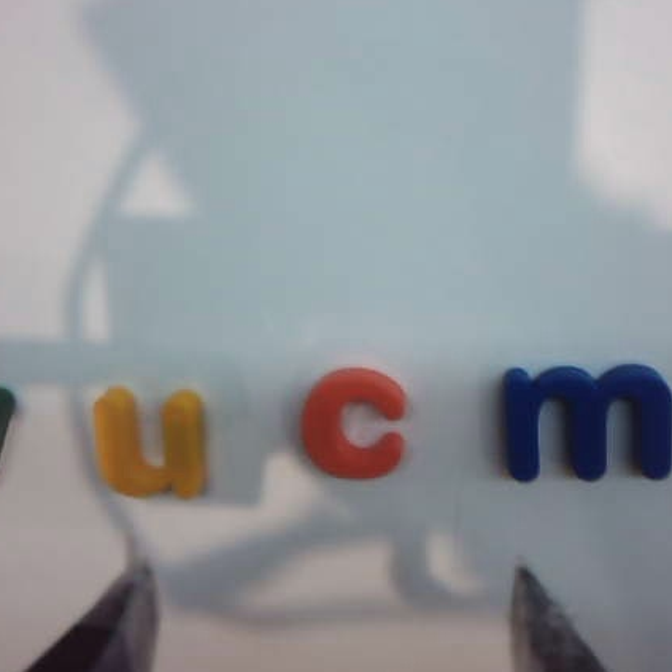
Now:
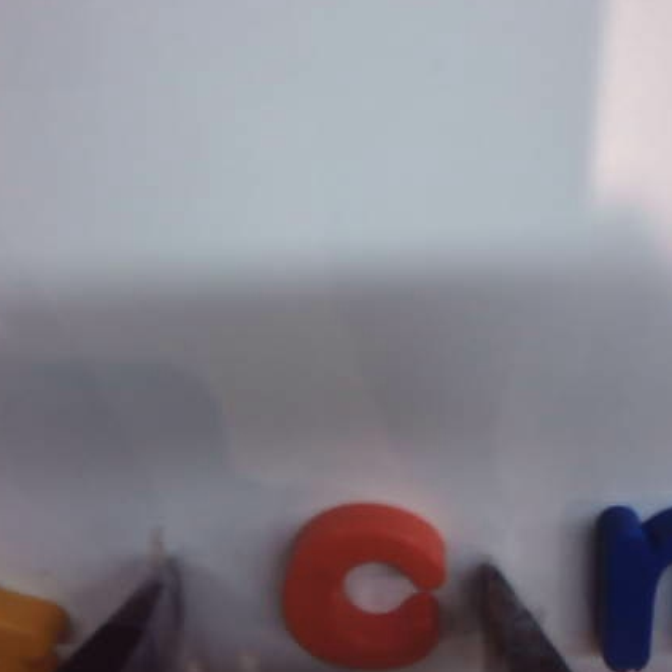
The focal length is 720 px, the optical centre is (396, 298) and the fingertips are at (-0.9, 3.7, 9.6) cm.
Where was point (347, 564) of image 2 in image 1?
[343, 400]
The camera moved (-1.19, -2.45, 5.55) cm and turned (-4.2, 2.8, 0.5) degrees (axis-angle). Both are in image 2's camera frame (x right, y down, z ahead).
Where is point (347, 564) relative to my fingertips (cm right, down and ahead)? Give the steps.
Match in image 1: (343, 400)
Lens distortion: small
Without the rotation = (343, 400) rotated by (4.2, -2.8, -0.5) degrees = (309, 348)
Parallax in y = 348 - 564 = -216 px
Pixels from centre = 348 - 298 = 50 px
Depth = (focal length · move down - pixels from centre · move ahead) / parallax = (720 · (-2.45) - 50 · 5.55) / (-216) = (-1764 - 277.5) / (-216) = -2041.5 / (-216) = 9.5 cm
Right of the camera = (x - centre x) · depth / focal length = (347 - 396) · 9.5 / 720 = -0.6 cm
Down from the camera = (y - centre y) · depth / focal length = (564 - 298) · 9.5 / 720 = 3.5 cm
Offset = (right, down, depth) - fingertips = (-0.6, 3.5, 9.5) - (-0.9, 3.7, 9.6) = (0.3, -0.2, -0.1) cm
Is that point where the fingertips would close? yes
